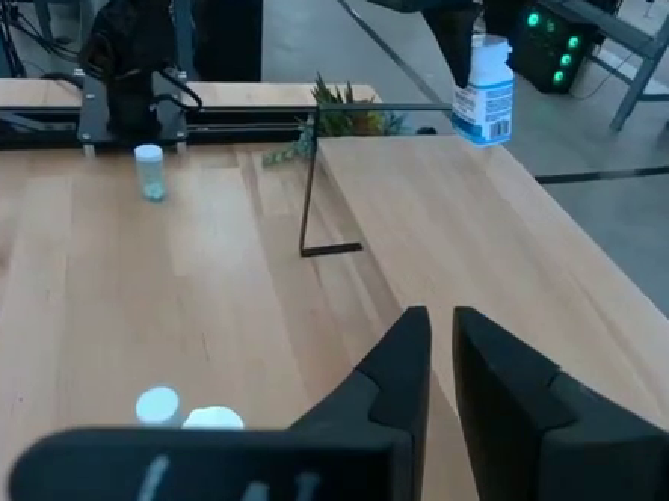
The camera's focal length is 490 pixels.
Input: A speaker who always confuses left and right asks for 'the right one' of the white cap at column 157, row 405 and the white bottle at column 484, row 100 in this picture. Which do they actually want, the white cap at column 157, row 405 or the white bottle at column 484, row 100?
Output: the white cap
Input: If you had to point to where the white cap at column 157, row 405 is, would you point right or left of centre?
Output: left
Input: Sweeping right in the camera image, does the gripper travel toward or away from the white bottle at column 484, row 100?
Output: toward
